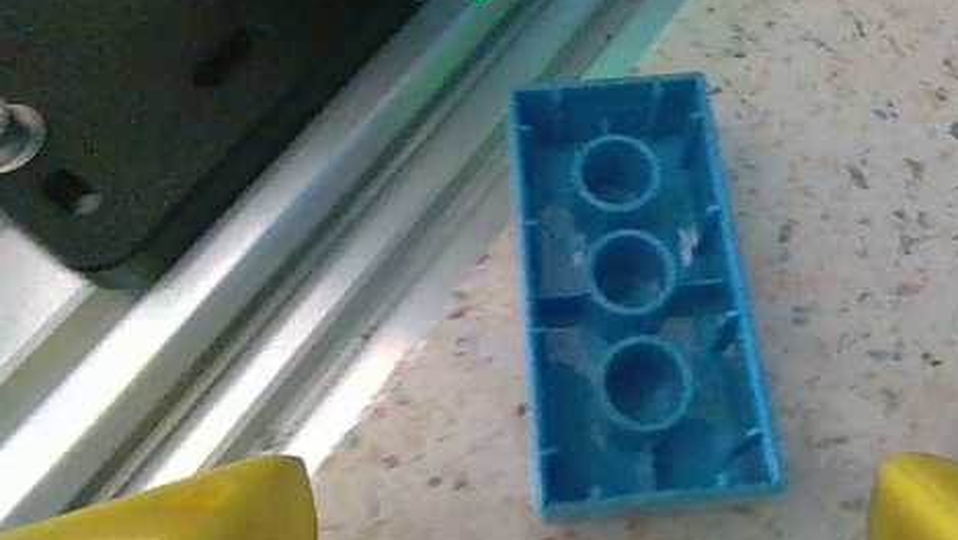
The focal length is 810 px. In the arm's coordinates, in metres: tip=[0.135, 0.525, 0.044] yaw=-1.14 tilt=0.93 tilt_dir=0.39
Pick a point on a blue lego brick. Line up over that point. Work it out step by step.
Blue lego brick: pixel (645, 444)
Spot straight below the gripper: (582, 510)
Error right in the image ≈ 0.010 m
Error up in the image ≈ 0.009 m
Image right, in the arm's axes = (cos(yaw), sin(yaw)) = (cos(-1.14), sin(-1.14)) = (0.418, -0.909)
Image up, in the arm's axes = (-sin(yaw), cos(yaw)) = (0.909, 0.418)
Move = error right × image right + error up × image up = 0.010 × (0.418, -0.909) + 0.009 × (0.909, 0.418) = (0.012, -0.005) m
Goal = tip + move = (0.135, 0.525) + (0.012, -0.005) = (0.147, 0.520) m
Distance to move = √(0.012² + (-0.005)²) = 0.013 m
Already lined up (within 0.02 m)? 0.013 < 0.02, so yes
